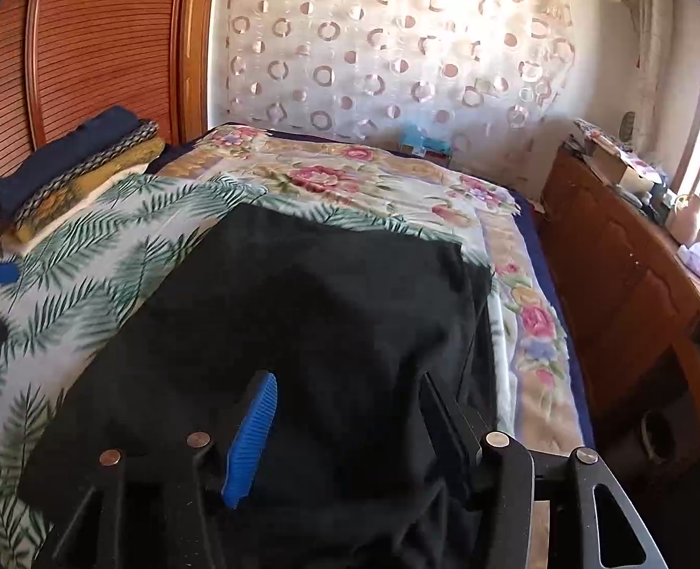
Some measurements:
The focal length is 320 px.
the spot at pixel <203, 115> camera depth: 192 centimeters
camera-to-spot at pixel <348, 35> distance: 149 centimeters
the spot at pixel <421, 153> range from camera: 167 centimeters
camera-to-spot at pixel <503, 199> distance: 120 centimeters
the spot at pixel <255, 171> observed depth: 103 centimeters
